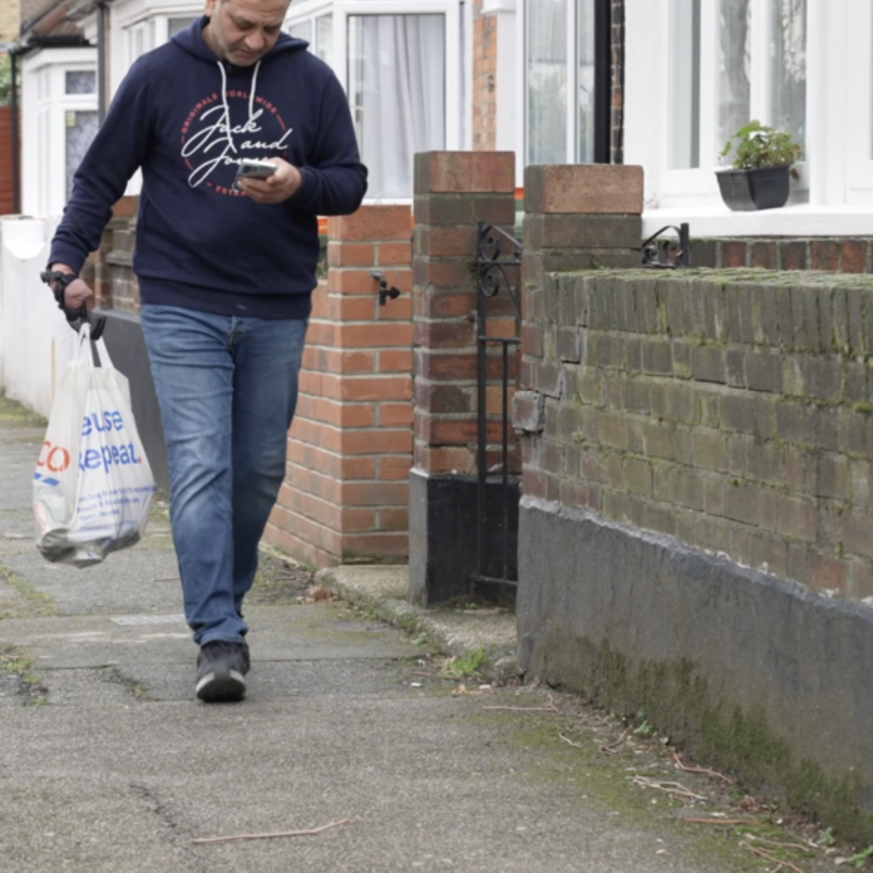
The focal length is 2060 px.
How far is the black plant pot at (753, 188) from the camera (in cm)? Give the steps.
Endpoints: (719, 190), (790, 185)
True span ≈ 21.4 cm
Apparent span = √((790 - 719)² + (190 - 185)²) = 71 px
Distance = focal length × true span / apparent span = 2060 × 21.4 / 71 = 620.9 cm
